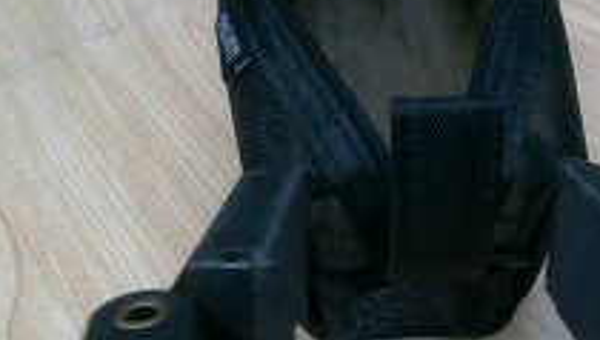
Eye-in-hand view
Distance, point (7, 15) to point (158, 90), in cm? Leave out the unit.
9.6
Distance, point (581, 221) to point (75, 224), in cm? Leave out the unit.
15.9
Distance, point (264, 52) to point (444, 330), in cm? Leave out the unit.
8.3
